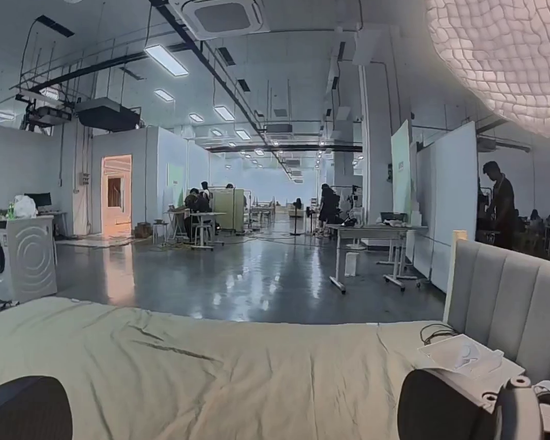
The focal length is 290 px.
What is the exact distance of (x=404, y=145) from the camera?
3.970 meters

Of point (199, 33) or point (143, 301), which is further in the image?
point (199, 33)

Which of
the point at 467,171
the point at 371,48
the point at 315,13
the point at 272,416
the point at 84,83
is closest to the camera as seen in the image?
the point at 272,416

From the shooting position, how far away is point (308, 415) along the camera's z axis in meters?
0.575

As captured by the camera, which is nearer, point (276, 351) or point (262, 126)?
point (276, 351)

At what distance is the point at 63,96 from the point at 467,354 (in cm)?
866.8

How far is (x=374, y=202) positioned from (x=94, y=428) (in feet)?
20.064

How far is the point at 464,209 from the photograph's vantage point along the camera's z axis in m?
2.601

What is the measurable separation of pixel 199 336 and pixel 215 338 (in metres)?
0.057

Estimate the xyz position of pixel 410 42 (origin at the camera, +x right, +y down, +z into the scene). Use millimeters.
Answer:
(3455, -4338, 6002)

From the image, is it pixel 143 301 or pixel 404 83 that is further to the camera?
pixel 404 83

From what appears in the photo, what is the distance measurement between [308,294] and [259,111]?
6.197 m

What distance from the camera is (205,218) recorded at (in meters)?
6.406

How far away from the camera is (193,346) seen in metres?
0.883

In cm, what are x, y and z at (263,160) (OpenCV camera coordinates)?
(-28.8, -154.9, 755.9)

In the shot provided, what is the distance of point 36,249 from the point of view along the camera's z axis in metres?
2.192

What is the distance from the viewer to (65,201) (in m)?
6.402

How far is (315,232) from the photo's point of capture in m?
7.197

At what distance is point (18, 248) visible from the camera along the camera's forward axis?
197.9 centimetres

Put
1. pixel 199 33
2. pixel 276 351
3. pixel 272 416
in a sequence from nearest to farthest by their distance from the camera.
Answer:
1. pixel 272 416
2. pixel 276 351
3. pixel 199 33

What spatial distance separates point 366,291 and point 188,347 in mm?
2725

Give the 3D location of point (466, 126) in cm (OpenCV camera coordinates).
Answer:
(190.2, -91.9, 245.7)

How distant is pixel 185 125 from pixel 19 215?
6150 mm
